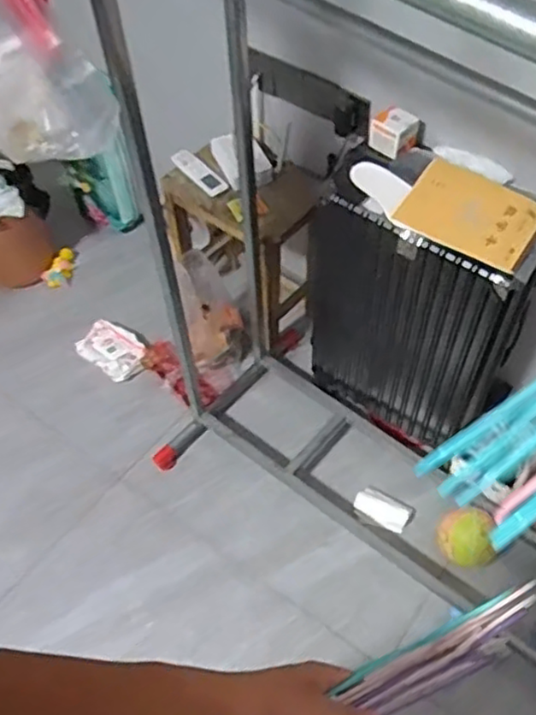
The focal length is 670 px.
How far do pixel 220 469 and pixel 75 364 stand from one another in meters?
0.559

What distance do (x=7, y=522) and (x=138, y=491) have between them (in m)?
0.317

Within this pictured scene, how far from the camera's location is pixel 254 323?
1.968m

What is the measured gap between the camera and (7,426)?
1871 millimetres

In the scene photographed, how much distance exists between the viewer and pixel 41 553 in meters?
1.700

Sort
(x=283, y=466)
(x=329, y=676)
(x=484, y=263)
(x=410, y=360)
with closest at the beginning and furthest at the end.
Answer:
(x=329, y=676), (x=484, y=263), (x=410, y=360), (x=283, y=466)

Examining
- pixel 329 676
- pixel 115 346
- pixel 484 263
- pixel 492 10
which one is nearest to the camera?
pixel 492 10

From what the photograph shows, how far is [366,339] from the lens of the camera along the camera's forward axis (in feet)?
5.543

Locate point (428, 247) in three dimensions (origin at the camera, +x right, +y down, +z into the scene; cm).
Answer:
(31.3, -20.6, 127.0)

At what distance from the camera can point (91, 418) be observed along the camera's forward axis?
1935mm

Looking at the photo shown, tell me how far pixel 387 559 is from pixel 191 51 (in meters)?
1.169

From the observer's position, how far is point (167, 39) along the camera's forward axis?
121.2 centimetres

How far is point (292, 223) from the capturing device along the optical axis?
1.633m

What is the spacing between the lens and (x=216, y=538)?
168.1cm

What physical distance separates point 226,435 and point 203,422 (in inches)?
3.00

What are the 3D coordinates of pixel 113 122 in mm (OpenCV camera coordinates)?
(-198, -307, 949)

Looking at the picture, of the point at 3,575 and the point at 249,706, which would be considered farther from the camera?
the point at 3,575

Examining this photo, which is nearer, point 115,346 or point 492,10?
point 492,10

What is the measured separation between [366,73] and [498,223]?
45.3 cm

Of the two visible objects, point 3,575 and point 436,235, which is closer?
point 436,235

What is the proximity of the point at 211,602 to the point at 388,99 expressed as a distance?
121.6cm

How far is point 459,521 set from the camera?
151.9 cm

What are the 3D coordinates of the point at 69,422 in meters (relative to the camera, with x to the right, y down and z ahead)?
(-0.534, 0.191, 1.924)
